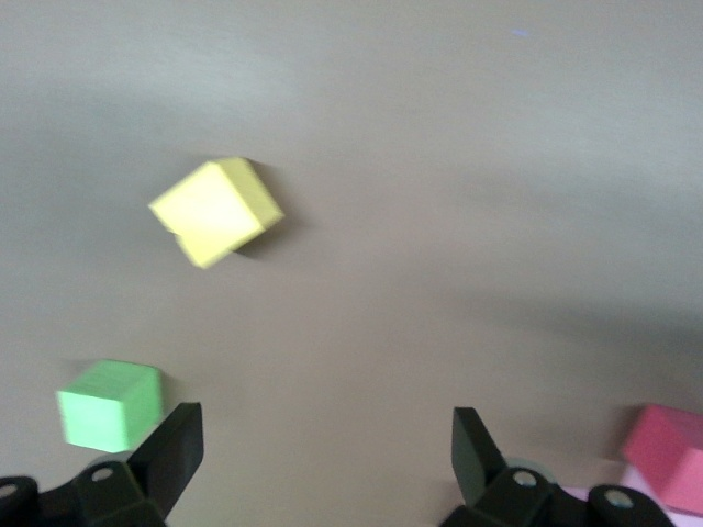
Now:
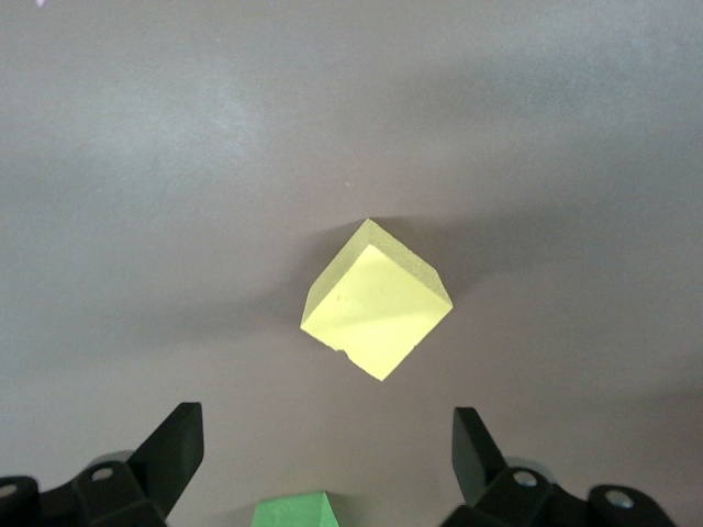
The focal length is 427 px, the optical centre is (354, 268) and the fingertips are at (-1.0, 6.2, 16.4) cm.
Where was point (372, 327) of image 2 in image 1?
[199, 222]
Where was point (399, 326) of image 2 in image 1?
[219, 227]
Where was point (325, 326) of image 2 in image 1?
[166, 211]
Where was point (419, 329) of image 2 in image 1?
[232, 235]
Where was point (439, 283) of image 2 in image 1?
[269, 215]
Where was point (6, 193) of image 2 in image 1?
out of view
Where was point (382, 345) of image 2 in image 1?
[204, 238]
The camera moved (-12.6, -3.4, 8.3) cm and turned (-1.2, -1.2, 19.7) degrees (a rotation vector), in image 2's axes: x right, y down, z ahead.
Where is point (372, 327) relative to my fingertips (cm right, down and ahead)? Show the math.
Same point in image 1: (199, 222)
Lens distortion: small
Corrected for the turn = (199, 222) rotated by (1.2, 1.2, -19.7) degrees = (201, 267)
Shift in x = 201 - 372 = -171 px
Pixels from centre = 201 - 354 = -153 px
Depth = (focal length * move right - pixels from centre * move ahead) / shift = (427 * (-12.6) - (-153) * 8.3) / (-171) = (-5380.2 - (-1269.9)) / (-171) = -4110.3 / (-171) = 24.0 cm
Right of the camera = (x - centre x) * depth / focal length = (372 - 354) * 24.0 / 427 = 1.0 cm
Down from the camera = (y - centre y) * depth / focal length = (327 - 268) * 24.0 / 427 = 3.3 cm
From the fingertips = (right, down, depth) - fingertips = (1.0, 3.3, 24.0) - (-1.0, 6.2, 16.4) = (2.0, -2.9, 7.6) cm
Between the fingers? no
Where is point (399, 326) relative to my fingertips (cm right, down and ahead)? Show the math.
Same point in image 1: (219, 227)
Lens distortion: small
Corrected for the turn = (219, 227) rotated by (1.2, 1.2, -19.7) degrees = (221, 265)
Shift in x = 221 - 399 = -178 px
Pixels from centre = 221 - 354 = -133 px
Depth = (focal length * move right - pixels from centre * move ahead) / shift = (427 * (-12.6) - (-133) * 8.3) / (-178) = (-5380.2 - (-1103.9)) / (-178) = -4276.3 / (-178) = 24.0 cm
Right of the camera = (x - centre x) * depth / focal length = (399 - 354) * 24.0 / 427 = 2.5 cm
Down from the camera = (y - centre y) * depth / focal length = (326 - 268) * 24.0 / 427 = 3.3 cm
From the fingertips = (right, down, depth) - fingertips = (2.5, 3.3, 24.0) - (-1.0, 6.2, 16.4) = (3.5, -2.9, 7.6) cm
Between the fingers? no
